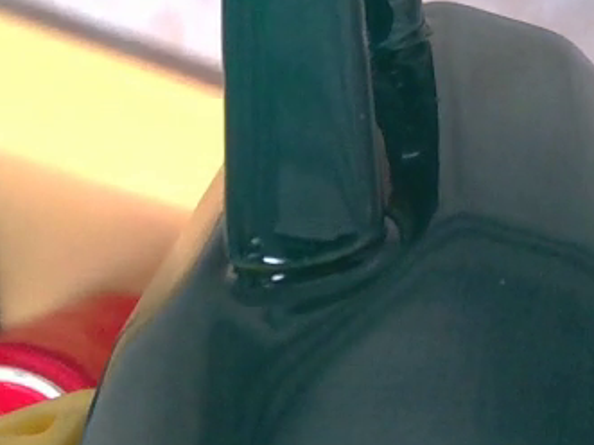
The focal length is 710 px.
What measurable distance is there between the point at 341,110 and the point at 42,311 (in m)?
0.27

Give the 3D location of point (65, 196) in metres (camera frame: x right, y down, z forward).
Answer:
(-0.097, -0.012, 0.315)

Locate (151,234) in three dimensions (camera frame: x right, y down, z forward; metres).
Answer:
(-0.060, 0.004, 0.309)

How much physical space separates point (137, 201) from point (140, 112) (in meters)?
0.04

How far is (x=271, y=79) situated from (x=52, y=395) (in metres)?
0.18

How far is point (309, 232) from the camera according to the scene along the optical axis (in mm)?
81

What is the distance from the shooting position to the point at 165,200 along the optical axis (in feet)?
1.01

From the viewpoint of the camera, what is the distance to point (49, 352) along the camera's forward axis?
233 millimetres

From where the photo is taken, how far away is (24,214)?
0.32 meters

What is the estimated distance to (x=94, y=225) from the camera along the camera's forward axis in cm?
31.4

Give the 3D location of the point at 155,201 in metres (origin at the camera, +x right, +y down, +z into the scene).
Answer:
(-0.059, -0.009, 0.308)

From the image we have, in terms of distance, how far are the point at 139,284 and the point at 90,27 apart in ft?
0.37

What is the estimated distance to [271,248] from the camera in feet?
0.27

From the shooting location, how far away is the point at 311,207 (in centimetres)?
8.0

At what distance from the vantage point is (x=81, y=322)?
0.874 ft

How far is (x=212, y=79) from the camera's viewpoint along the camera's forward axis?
11.98 inches
